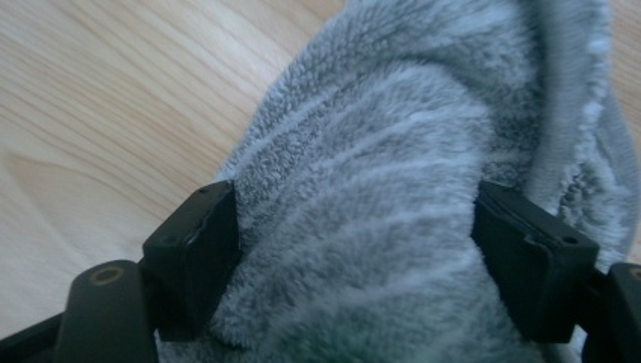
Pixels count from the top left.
> camera to the cloth @ (378, 152) distance pls
Spell it out.
Nine centimetres
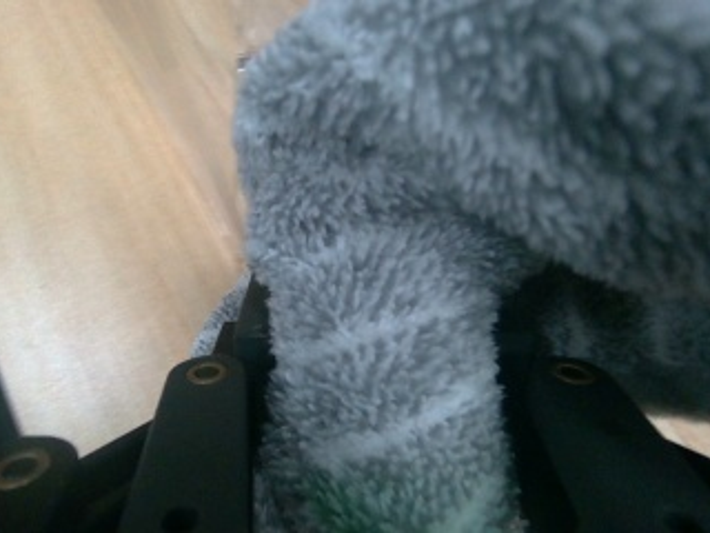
> camera to the point at (329, 491) distance pls
Spell it out.
Seven centimetres
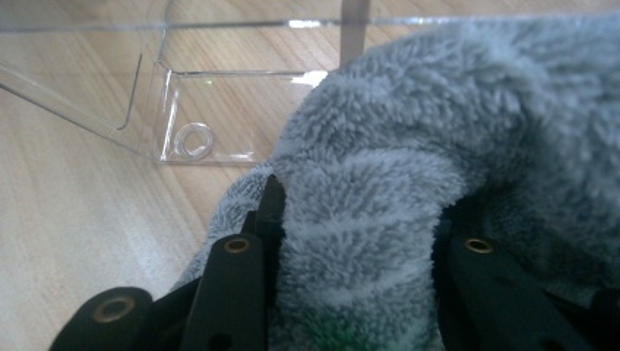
> camera to the grey fluffy cloth @ (408, 182) distance pls
Spell it out.
Seven centimetres
